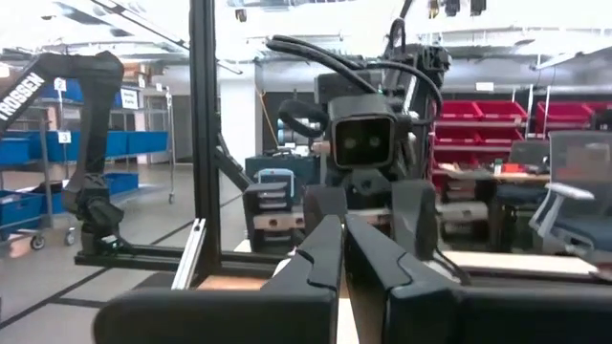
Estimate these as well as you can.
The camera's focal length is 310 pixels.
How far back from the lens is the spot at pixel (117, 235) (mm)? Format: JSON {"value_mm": 625}
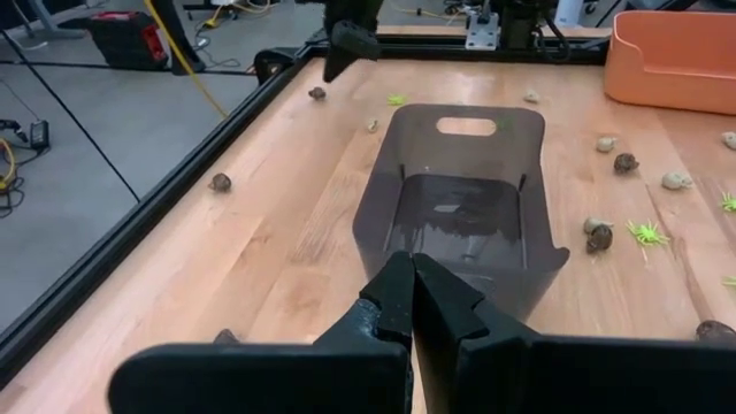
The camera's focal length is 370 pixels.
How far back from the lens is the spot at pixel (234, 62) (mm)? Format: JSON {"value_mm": 3174}
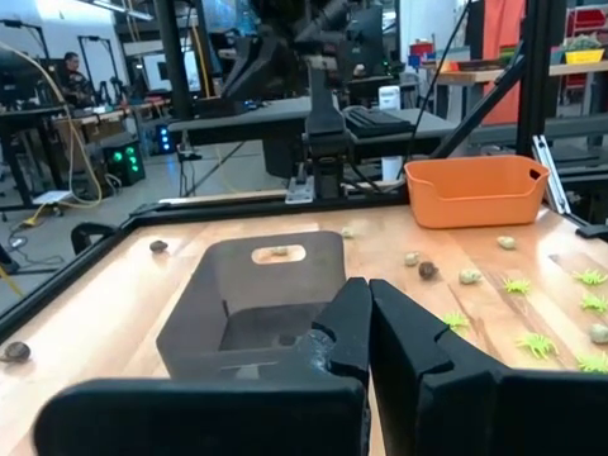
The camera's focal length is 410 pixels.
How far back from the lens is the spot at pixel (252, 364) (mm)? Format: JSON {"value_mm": 261}
